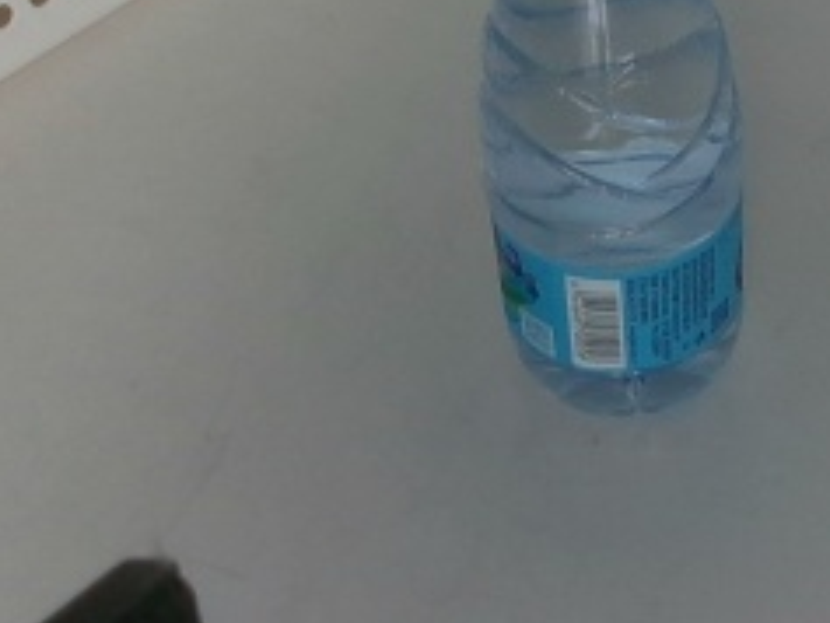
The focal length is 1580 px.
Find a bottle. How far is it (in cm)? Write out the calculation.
Location: (607, 99)
Endpoints: (481, 99), (737, 99)
Apparent span = 737 - 481 = 256 px
True span: about 6.1 cm
Depth = focal length * true span / apparent span = 1580 * 6.1 / 256 = 37.6 cm
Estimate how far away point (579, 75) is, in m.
0.353
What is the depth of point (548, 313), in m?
0.397
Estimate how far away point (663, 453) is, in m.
0.426
